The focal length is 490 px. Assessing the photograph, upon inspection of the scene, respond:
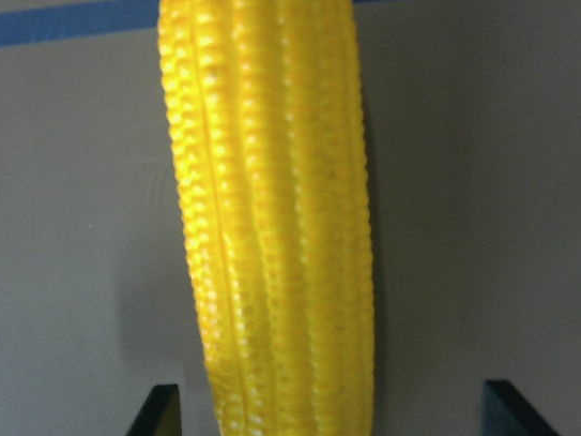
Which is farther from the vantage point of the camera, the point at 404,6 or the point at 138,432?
the point at 404,6

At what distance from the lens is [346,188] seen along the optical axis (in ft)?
0.393

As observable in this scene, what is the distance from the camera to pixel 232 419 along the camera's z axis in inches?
5.18

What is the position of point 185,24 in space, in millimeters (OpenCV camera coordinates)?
(-24, -44, 112)

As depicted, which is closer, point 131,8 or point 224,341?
point 224,341

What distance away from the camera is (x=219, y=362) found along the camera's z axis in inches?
5.09

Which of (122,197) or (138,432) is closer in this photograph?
(138,432)

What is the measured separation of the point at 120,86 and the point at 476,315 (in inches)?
5.47

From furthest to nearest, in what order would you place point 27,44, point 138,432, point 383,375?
point 383,375 > point 27,44 > point 138,432

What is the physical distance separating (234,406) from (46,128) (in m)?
0.101

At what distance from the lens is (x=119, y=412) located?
16.6 centimetres

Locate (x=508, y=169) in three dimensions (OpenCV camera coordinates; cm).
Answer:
(7.2, -1.6, 16.4)

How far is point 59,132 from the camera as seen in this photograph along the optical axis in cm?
15.4

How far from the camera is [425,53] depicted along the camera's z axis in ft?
0.516

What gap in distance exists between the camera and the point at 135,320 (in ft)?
0.533

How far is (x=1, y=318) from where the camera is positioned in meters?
0.160

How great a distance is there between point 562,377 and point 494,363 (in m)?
0.025

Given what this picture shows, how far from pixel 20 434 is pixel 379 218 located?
13.9 centimetres

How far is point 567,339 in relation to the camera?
0.566 ft

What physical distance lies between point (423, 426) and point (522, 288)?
0.059m

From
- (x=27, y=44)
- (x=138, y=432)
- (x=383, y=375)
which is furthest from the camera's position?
(x=383, y=375)

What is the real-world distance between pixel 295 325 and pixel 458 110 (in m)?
0.090

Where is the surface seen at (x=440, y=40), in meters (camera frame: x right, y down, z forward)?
(0.048, -0.057, 0.157)
